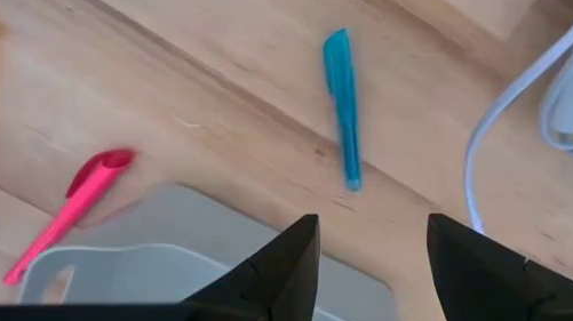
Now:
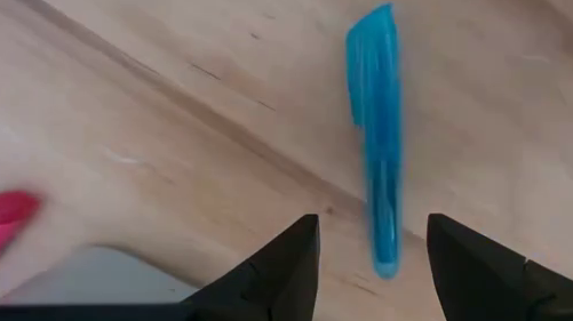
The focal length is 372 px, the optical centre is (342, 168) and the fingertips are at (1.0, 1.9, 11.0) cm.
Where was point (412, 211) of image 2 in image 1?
[366, 149]
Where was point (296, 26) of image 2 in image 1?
[294, 41]
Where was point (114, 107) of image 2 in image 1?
[187, 92]
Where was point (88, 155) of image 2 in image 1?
[168, 122]
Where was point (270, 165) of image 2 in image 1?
[281, 124]
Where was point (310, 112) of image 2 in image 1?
[304, 90]
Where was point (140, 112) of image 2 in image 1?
[202, 94]
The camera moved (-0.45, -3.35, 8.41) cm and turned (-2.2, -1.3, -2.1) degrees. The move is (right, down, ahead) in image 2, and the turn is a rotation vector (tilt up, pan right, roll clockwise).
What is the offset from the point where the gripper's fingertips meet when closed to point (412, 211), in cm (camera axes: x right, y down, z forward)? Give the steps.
Same point in image 1: (366, 149)
Lens distortion: small
Corrected for the turn = (366, 149) rotated by (2.2, 1.3, 2.1) degrees = (376, 136)
Parallax in y = 136 - 211 = -75 px
Pixels from centre = 136 - 168 = -32 px
Depth = (focal length * move down - pixels from centre * move ahead) / parallax = (372 * (-3.35) - (-32) * 8.41) / (-75) = (-1246.2 - (-269.12)) / (-75) = -977.08 / (-75) = 13.0 cm
Right of the camera = (x - centre x) * depth / focal length = (412 - 342) * 13.0 / 372 = 2.4 cm
Down from the camera = (y - centre y) * depth / focal length = (211 - 168) * 13.0 / 372 = 1.5 cm
From the fingertips = (right, down, depth) - fingertips = (2.4, 1.5, 13.0) - (1.0, 1.9, 11.0) = (1.4, -0.4, 2.0) cm
If I closed now, would that point be between the fingertips? no
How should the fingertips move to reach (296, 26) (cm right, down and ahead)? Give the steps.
Same point in image 1: (294, 41)
Lens distortion: small
Corrected for the turn = (294, 41) rotated by (2.2, 1.3, 2.1) degrees = (307, 24)
Parallax in x = 307 - 296 = 11 px
Pixels from centre = 307 - 342 = -35 px
Depth = (focal length * move right - pixels from centre * move ahead) / parallax = (372 * (-0.45) - (-35) * 8.41) / 11 = (-167.4 - (-294.35)) / 11 = 126.95 / 11 = 11.5 cm
Right of the camera = (x - centre x) * depth / focal length = (296 - 342) * 11.5 / 372 = -1.4 cm
Down from the camera = (y - centre y) * depth / focal length = (26 - 168) * 11.5 / 372 = -4.4 cm
From the fingertips = (right, down, depth) - fingertips = (-1.4, -4.4, 11.5) - (1.0, 1.9, 11.0) = (-2.4, -6.3, 0.5) cm
If I closed now, would that point be between the fingertips? no
